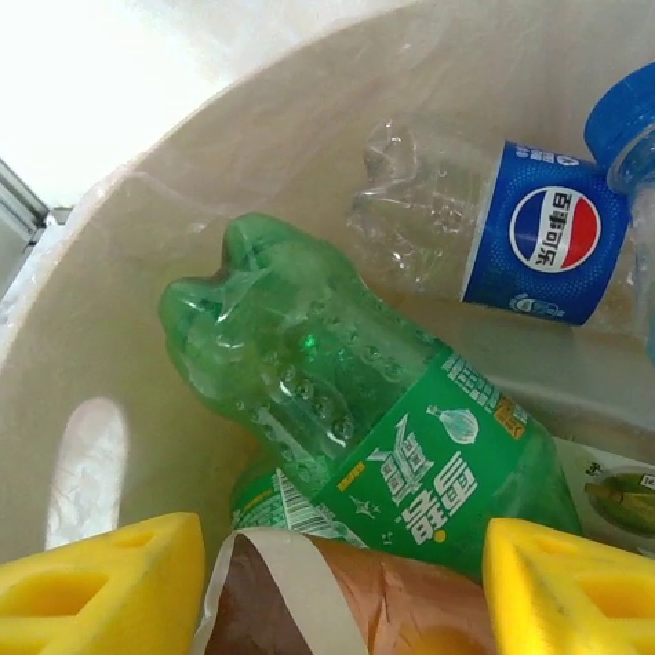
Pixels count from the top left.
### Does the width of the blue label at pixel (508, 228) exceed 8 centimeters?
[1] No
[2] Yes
[1] No

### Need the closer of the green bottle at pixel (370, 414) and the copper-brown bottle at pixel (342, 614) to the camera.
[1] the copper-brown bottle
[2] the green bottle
[1] the copper-brown bottle

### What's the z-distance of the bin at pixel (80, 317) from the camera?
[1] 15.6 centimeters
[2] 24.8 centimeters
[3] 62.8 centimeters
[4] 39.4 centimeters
[1] 15.6 centimeters

